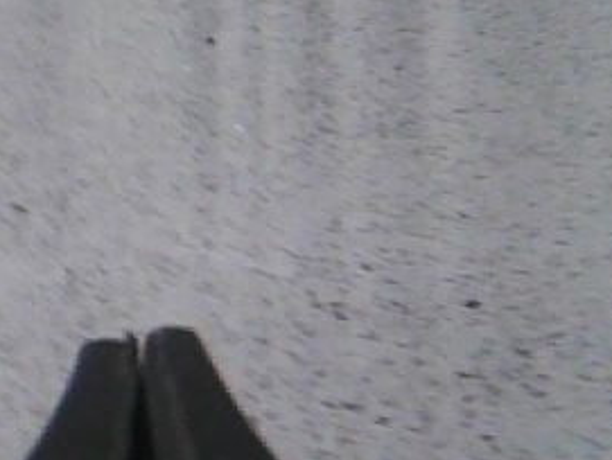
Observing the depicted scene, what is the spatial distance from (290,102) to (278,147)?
3.1 centimetres

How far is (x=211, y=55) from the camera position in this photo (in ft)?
1.284

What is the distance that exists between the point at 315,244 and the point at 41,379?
0.079 m

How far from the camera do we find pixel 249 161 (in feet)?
1.068

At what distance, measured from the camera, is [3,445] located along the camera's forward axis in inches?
9.15

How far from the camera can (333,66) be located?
14.86 inches

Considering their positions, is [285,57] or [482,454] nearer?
[482,454]

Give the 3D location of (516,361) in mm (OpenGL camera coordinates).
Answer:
(44, -27, -248)

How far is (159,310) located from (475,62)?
15.8 cm

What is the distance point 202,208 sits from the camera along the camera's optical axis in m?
0.305

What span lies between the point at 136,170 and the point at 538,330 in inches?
5.01

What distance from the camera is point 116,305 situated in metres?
0.270

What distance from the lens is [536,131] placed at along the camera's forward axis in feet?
1.089

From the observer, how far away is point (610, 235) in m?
0.286

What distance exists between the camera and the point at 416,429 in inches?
9.17

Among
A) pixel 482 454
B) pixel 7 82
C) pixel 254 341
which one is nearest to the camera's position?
pixel 482 454

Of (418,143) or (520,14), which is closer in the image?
(418,143)

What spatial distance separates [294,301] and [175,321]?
0.029 m

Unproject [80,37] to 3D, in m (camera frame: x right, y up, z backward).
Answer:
(-0.086, 0.074, -0.414)

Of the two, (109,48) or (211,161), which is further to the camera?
(109,48)

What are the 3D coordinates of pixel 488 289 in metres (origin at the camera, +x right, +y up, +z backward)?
(0.042, -0.013, -0.270)

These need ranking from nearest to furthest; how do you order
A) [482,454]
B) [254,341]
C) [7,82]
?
[482,454] < [254,341] < [7,82]

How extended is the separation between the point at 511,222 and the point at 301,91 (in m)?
0.097
